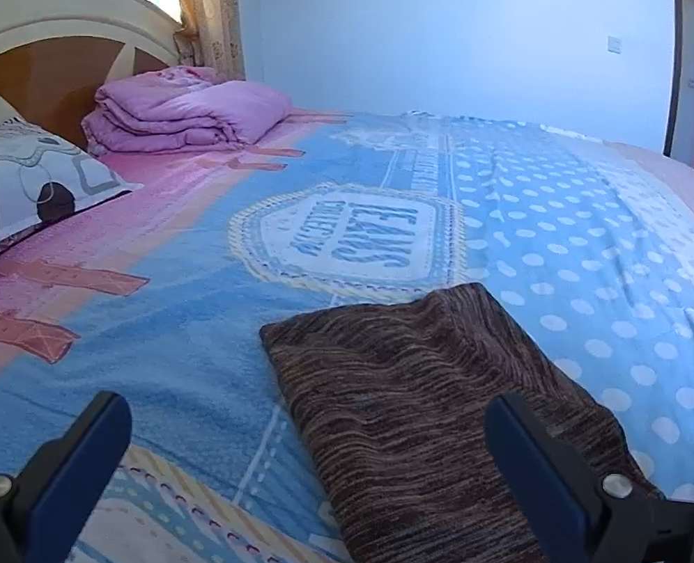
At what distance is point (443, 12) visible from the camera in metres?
1.91

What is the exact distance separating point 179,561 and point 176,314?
0.24 meters

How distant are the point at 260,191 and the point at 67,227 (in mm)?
328

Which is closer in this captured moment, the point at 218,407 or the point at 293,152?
the point at 218,407

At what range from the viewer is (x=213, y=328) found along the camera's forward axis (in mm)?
371

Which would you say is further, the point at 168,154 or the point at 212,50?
the point at 212,50

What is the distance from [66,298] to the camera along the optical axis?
0.40 meters

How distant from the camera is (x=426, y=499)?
21.3cm

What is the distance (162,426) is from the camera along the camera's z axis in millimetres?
270

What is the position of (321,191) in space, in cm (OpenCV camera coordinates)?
(-4.1, -15.1, 70.3)

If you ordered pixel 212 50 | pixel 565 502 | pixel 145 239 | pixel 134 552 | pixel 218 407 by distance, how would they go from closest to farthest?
pixel 565 502 → pixel 134 552 → pixel 218 407 → pixel 145 239 → pixel 212 50

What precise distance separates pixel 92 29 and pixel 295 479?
4.021 feet

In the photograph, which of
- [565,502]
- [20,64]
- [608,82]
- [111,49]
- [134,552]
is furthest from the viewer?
[608,82]

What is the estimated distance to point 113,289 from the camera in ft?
1.37

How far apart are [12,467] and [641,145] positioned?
283.8 centimetres

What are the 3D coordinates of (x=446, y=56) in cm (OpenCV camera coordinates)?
(56.6, -120.2, 203.1)

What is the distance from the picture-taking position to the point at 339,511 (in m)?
0.21

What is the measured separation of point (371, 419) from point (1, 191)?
57.7 centimetres

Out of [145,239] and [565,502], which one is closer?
[565,502]

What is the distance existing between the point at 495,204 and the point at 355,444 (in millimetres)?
550

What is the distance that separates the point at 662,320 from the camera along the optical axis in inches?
15.70

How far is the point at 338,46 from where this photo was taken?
210.7 cm

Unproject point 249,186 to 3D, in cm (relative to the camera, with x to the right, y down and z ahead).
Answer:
(-16.9, -16.8, 72.1)
